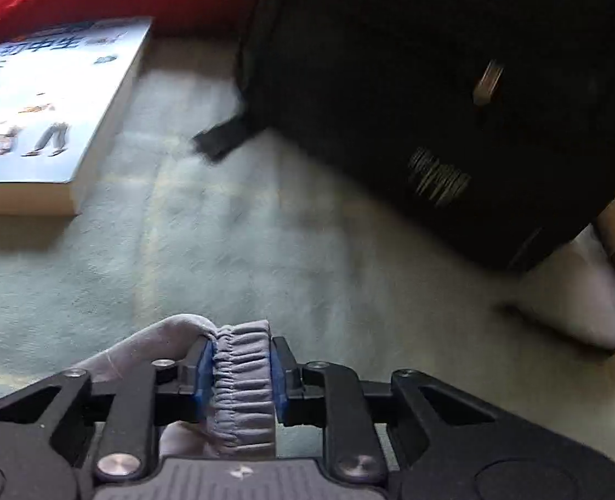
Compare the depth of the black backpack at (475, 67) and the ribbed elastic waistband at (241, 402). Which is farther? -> The black backpack
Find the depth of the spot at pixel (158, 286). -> About 205 millimetres
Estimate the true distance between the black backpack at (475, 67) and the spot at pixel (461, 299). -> About 146 millimetres
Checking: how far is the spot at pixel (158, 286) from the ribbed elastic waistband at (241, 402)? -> About 109 millimetres
